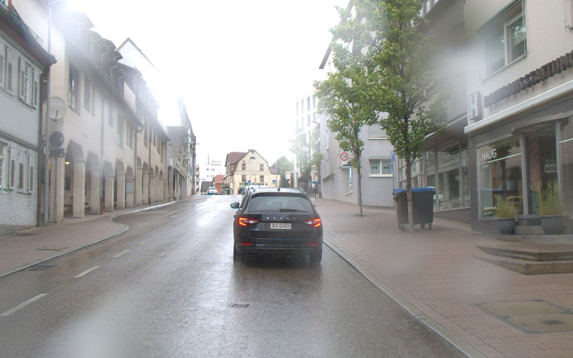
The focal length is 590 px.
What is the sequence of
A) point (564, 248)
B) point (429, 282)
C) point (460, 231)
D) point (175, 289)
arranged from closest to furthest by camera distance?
1. point (175, 289)
2. point (429, 282)
3. point (564, 248)
4. point (460, 231)

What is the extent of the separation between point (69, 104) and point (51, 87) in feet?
3.53

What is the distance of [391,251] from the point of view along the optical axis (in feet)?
42.7

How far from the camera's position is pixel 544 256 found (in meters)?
10.3

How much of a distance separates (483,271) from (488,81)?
8262 mm

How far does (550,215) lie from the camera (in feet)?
41.4

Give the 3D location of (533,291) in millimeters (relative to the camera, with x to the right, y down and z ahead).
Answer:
(3424, 1483, 8099)

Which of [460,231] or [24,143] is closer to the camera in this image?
[460,231]

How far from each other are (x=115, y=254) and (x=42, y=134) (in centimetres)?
980

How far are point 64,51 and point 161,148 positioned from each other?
1285 inches

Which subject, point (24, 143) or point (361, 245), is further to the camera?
point (24, 143)

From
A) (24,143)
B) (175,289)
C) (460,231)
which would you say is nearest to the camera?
(175,289)

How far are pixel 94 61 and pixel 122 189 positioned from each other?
12.3 metres

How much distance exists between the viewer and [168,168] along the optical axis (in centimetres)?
6071

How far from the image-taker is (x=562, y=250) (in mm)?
10329

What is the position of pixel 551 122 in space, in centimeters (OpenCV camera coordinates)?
(617, -126, 1364)

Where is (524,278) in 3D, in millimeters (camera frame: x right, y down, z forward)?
(3848, 1538, 9452)

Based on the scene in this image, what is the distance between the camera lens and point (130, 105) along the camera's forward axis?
42858 mm

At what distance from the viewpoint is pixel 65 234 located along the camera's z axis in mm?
19429

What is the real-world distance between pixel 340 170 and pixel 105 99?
84.1ft

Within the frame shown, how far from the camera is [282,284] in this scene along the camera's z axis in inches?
384

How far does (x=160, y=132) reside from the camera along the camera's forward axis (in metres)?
56.9

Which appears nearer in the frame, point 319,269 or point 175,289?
point 175,289
